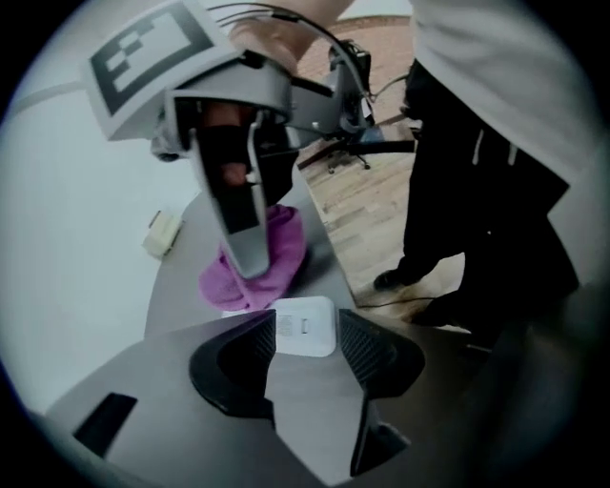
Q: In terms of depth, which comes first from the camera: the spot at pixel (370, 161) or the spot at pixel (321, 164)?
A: spot at pixel (370, 161)
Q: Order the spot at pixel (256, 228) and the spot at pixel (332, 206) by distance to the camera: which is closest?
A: spot at pixel (256, 228)
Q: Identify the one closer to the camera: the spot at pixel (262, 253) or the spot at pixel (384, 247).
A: spot at pixel (262, 253)
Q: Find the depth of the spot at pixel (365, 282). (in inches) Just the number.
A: 32.4
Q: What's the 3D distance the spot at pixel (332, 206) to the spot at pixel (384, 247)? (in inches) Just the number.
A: 23.1
